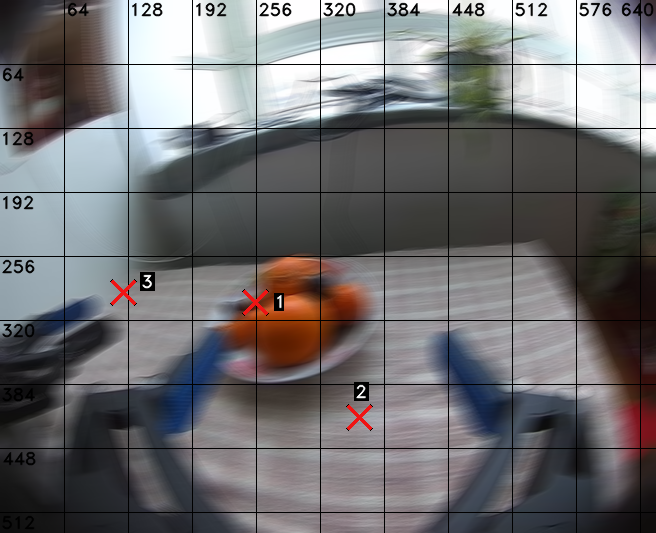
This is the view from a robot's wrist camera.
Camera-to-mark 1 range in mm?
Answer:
284mm.
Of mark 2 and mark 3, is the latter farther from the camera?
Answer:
Yes.
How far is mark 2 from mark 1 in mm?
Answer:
172mm.
